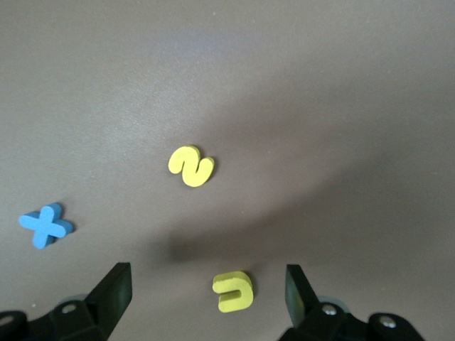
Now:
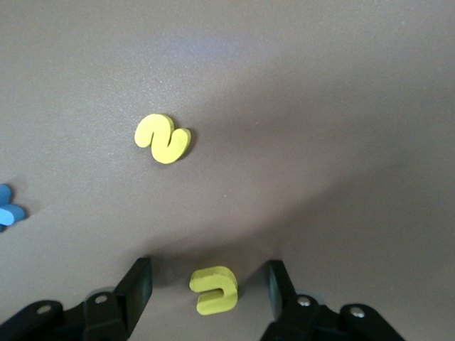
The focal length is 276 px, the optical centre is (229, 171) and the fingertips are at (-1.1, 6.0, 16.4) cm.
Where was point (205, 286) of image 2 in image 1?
[226, 288]
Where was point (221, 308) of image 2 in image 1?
[239, 307]
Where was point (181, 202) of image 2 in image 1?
[205, 217]
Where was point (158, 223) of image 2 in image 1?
[185, 235]
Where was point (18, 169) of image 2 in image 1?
[67, 190]
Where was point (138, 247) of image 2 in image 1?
[167, 255]
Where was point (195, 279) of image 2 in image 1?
[217, 282]
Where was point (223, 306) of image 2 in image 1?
[241, 305]
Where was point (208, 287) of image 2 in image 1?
[228, 289]
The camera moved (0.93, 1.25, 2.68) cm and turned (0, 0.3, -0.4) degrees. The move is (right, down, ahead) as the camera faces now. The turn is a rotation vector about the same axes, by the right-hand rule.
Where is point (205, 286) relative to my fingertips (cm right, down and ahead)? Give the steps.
Match in image 1: (226, 288)
Lens distortion: small
Corrected for the turn = (226, 288) rotated by (0, -0.3, 0.4) degrees = (224, 288)
Disparity in x = 224 - 205 = 19 px
Pixels from centre = 224 - 229 = -5 px
Depth = (focal length * move right - pixels from centre * move ahead) / disparity = (276 * 0.93 - (-5) * 2.68) / 19 = (256.68 - (-13.4)) / 19 = 270.08 / 19 = 14.2 cm
Right of the camera = (x - centre x) * depth / focal length = (205 - 229) * 14.2 / 276 = -1.2 cm
Down from the camera = (y - centre y) * depth / focal length = (286 - 171) * 14.2 / 276 = 5.9 cm
Offset = (right, down, depth) - fingertips = (-1.2, 5.9, 14.2) - (-1.1, 6.0, 16.4) = (-0.1, -0.1, -2.2) cm
If I closed now, would that point be between the fingertips? yes
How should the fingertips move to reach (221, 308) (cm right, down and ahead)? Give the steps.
Match in image 1: (239, 307)
Lens distortion: small
Corrected for the turn = (239, 307) rotated by (0, -0.3, 0.4) degrees = (237, 307)
Disparity in x = 237 - 221 = 16 px
Pixels from centre = 237 - 229 = 8 px
Depth = (focal length * move right - pixels from centre * move ahead) / disparity = (276 * 0.93 - 8 * 2.68) / 16 = (256.68 - 21.44) / 16 = 235.24 / 16 = 14.7 cm
Right of the camera = (x - centre x) * depth / focal length = (221 - 229) * 14.7 / 276 = -0.4 cm
Down from the camera = (y - centre y) * depth / focal length = (308 - 171) * 14.7 / 276 = 7.3 cm
Offset = (right, down, depth) - fingertips = (-0.4, 7.3, 14.7) - (-1.1, 6.0, 16.4) = (0.7, 1.3, -1.7) cm
If I closed now, would that point be between the fingertips? maybe
